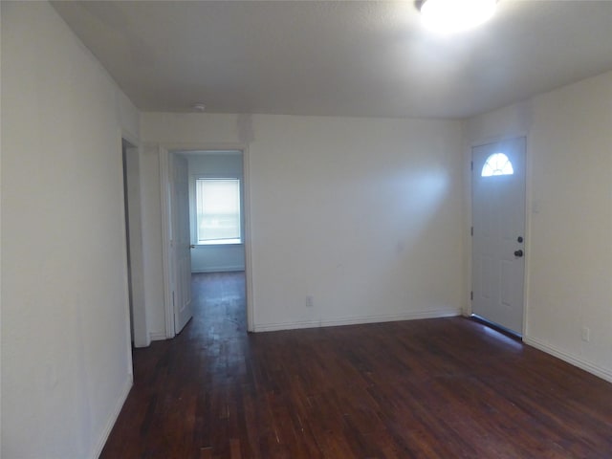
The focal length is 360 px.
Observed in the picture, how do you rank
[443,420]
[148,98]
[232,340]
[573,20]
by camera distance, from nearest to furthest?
[573,20] < [443,420] < [148,98] < [232,340]

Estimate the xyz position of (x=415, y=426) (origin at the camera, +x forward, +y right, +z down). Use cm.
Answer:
(233, 70, 126)

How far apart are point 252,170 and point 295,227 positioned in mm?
780

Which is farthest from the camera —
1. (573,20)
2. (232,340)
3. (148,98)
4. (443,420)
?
(232,340)

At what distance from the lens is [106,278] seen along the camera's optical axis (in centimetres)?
244

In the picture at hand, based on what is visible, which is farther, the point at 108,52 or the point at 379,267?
the point at 379,267

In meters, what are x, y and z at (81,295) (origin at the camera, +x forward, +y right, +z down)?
(1.98, -1.22, 0.36)

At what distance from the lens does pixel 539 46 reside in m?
2.30

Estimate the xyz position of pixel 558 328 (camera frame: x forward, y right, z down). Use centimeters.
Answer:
(328, 227, 89)

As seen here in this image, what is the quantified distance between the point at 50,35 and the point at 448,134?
401 centimetres

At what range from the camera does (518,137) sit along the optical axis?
3650mm

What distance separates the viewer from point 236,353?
3.50 meters

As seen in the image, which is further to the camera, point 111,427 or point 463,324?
point 463,324

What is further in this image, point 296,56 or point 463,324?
point 463,324

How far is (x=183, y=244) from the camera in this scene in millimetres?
4324

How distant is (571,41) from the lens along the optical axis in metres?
2.24

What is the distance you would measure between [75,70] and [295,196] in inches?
96.8

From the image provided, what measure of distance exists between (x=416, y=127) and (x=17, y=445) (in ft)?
14.2

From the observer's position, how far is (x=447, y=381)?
2904 mm

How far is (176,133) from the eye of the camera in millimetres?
3818

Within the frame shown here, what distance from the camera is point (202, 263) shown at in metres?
7.95

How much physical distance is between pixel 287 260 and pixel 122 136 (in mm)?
2045

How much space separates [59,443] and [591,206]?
151 inches
